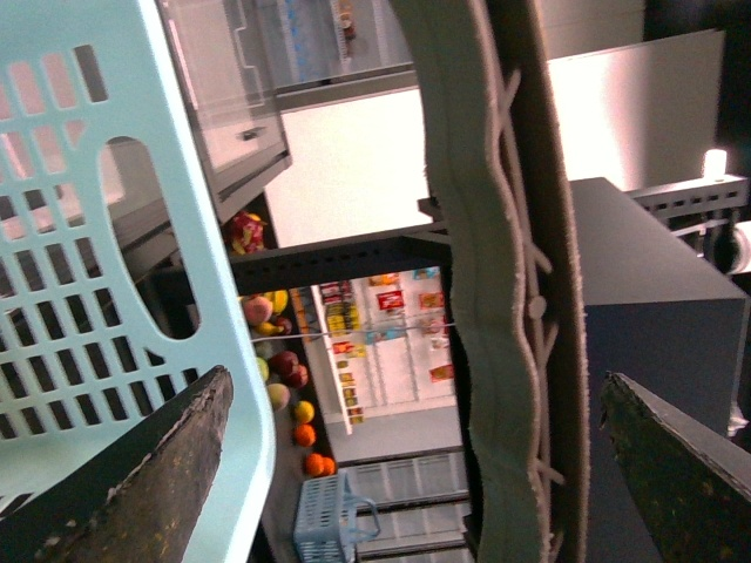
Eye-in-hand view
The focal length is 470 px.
how much distance between gripper fingers and the turquoise basket seen at [61, 416]
A. 287 millimeters
B. 473 millimeters
A.

